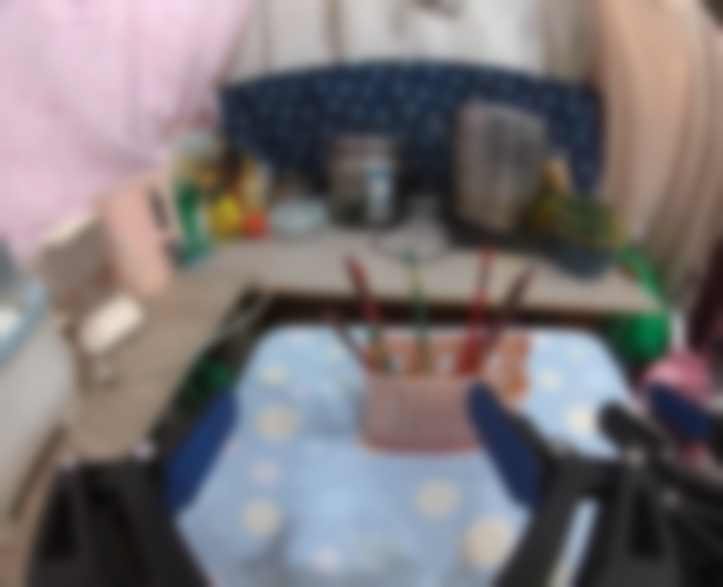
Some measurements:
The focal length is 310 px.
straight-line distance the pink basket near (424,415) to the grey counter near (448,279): 0.39 meters
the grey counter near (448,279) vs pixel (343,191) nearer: the grey counter near (448,279)
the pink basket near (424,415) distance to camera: 0.30 meters
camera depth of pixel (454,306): 0.62 meters
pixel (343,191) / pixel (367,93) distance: 0.42 meters
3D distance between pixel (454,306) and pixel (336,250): 0.32 meters
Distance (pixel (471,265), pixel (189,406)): 0.72 meters
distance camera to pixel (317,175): 1.11 meters
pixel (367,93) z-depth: 0.88 meters
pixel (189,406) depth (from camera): 0.56 meters
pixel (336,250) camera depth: 0.76 meters
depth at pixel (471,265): 0.69 meters
